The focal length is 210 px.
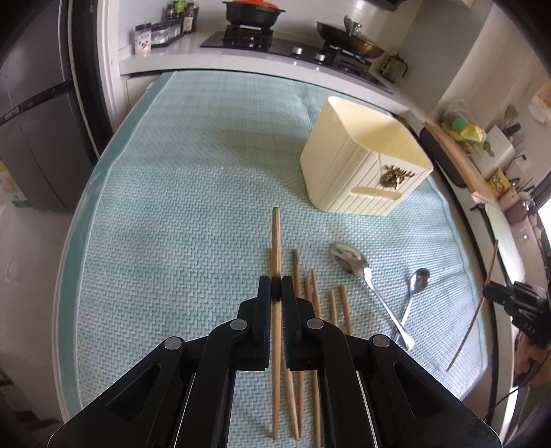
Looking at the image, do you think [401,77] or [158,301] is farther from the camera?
[401,77]

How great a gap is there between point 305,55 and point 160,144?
669 mm

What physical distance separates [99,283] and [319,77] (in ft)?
2.398

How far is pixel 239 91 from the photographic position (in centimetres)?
44.3

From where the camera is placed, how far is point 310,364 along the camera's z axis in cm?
6.3

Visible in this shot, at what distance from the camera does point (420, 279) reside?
266mm

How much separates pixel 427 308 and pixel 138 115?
65.0 centimetres

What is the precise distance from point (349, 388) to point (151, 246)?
24.3cm

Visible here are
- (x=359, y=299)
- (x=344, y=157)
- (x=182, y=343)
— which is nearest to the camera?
(x=182, y=343)

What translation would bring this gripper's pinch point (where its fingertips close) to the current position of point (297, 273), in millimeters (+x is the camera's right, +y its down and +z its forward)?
(27, 18, 116)

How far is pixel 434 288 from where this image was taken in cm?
28.7

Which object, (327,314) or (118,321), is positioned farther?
(327,314)

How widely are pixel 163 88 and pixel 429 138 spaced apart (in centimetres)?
82.5

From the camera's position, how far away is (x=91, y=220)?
0.208 metres

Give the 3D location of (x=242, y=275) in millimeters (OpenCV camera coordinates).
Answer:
(-35, 52, 232)

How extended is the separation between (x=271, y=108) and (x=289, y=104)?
6.0 centimetres

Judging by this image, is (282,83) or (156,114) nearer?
(156,114)

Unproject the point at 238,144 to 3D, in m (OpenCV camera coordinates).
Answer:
(-0.060, -0.142, 0.338)

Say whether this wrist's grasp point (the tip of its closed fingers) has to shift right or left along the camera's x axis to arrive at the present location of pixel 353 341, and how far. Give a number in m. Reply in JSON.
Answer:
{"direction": "right", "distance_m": 0.031}

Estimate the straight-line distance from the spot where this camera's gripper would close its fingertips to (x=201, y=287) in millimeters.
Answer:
118

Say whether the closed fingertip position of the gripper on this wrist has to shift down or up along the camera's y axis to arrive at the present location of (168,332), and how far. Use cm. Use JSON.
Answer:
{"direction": "down", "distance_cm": 7.2}

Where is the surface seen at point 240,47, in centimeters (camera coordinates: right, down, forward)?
(-11.5, -61.8, 52.4)

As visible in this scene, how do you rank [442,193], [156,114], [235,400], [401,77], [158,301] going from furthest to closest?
1. [401,77]
2. [442,193]
3. [156,114]
4. [158,301]
5. [235,400]

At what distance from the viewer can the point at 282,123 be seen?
1.328 ft

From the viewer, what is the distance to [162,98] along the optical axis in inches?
14.72

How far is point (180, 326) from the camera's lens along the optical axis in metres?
0.187

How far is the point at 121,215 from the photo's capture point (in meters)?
0.227
